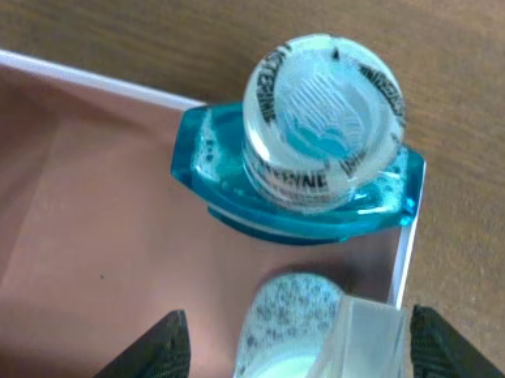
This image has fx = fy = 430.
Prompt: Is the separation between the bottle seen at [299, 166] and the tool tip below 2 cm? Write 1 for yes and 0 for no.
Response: 0

